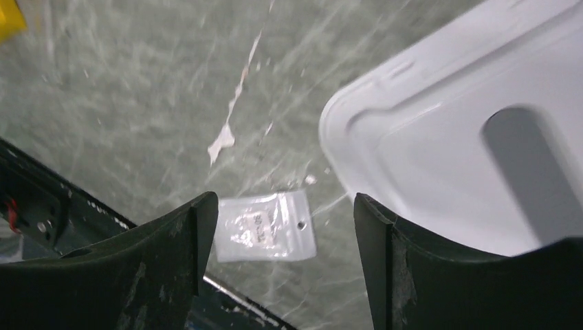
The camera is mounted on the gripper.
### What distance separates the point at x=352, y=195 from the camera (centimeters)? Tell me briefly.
The camera sees the point at x=352, y=195 at a depth of 22.0 cm.

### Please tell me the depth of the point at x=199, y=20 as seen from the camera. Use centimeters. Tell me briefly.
Relative to the camera, the point at x=199, y=20 sits at a depth of 23.6 cm.

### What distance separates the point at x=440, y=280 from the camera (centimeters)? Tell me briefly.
The distance between the lens and the point at x=440, y=280 is 6.0 cm.

